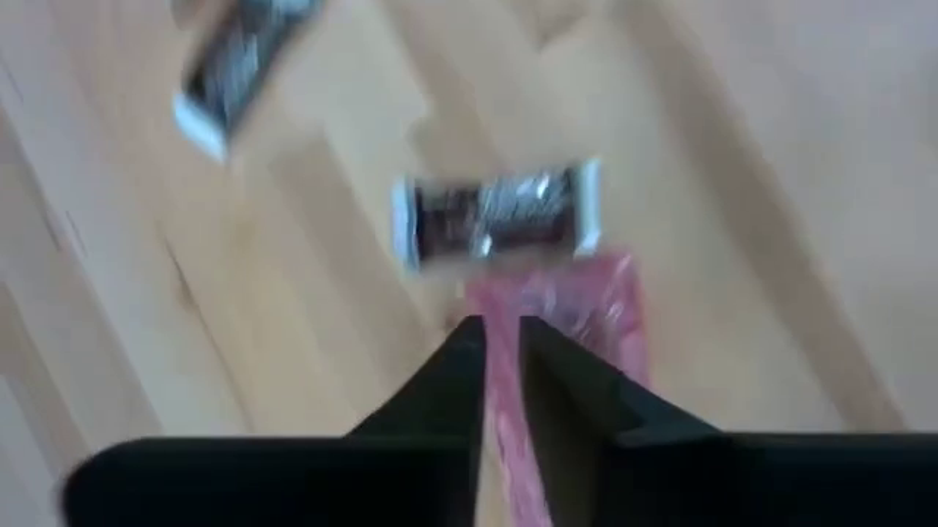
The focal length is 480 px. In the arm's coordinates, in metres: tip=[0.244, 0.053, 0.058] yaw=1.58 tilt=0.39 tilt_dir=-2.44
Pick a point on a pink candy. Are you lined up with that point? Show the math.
Pink candy: at (564, 316)
Spot straight below the gripper: (542, 301)
Error right in the image ~ 0.008 m
Error up in the image ~ -0.005 m
Image right, in the arm's axes = (cos(yaw), sin(yaw)) = (cos(1.58), sin(1.58)) = (-0.009, 1.000)
Image up, in the arm's axes = (-sin(yaw), cos(yaw)) = (-1.000, -0.009)
Move = error right * image right + error up * image up = 0.008 * (-0.009, 1.000) + (-0.005) * (-1.000, -0.009) = (0.005, 0.008) m
Goal = tip + move = (0.244, 0.053) + (0.005, 0.008) = (0.249, 0.061) m
Distance to move = sqrt(0.005**2 + 0.008**2) = 0.009 m
Lined up (within 0.02 m)? 0.009 < 0.02, so yes
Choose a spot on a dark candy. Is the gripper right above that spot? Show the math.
Dark candy: at (499, 217)
Spot straight below the gripper: (542, 301)
Error right in the image ~ -0.017 m
Error up in the image ~ 0.030 m
Image right, in the arm's axes = (cos(yaw), sin(yaw)) = (cos(1.58), sin(1.58)) = (-0.009, 1.000)
Image up, in the arm's axes = (-sin(yaw), cos(yaw)) = (-1.000, -0.009)
Move = error right * image right + error up * image up = -0.017 * (-0.009, 1.000) + 0.030 * (-1.000, -0.009) = (-0.030, -0.017) m
Goal = tip + move = (0.244, 0.053) + (-0.030, -0.017) = (0.214, 0.036) m
Distance to move = sqrt((-0.030)**2 + (-0.017)**2) = 0.034 m
Lined up (within 0.02 m)? 0.034 >= 0.02, so no
